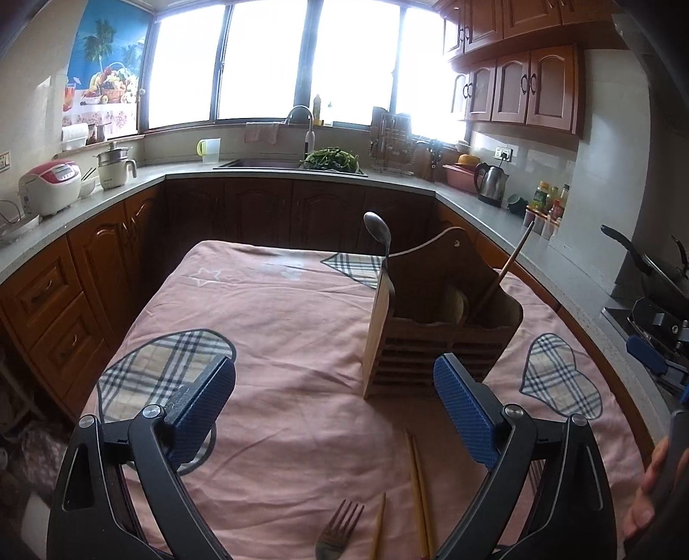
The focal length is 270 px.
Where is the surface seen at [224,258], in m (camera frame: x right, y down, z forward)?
(-0.212, -0.048, 0.498)

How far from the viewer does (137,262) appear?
1017 millimetres

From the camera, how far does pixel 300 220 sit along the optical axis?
1309 mm

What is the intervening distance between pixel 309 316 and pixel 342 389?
0.433 feet

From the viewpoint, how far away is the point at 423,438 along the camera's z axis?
23.2 cm

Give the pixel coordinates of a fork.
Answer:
[337, 532]

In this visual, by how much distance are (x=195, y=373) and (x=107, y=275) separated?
0.94m

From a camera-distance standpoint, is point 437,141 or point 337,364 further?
point 437,141

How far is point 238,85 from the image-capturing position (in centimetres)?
148.8

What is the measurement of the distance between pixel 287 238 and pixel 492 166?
1.21 metres

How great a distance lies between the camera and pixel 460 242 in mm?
245

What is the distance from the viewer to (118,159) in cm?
83.5

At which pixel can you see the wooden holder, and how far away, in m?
[435,328], 0.220 m

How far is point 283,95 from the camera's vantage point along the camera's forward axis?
1565mm

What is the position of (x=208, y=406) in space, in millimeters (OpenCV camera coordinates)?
(-45, 45, 83)

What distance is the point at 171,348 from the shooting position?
0.945ft

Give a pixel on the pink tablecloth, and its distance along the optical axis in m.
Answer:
(279,328), 0.356 m

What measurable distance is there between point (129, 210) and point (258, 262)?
89.8 cm

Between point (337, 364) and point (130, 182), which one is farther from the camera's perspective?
point (130, 182)

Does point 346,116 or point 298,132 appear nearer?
point 298,132
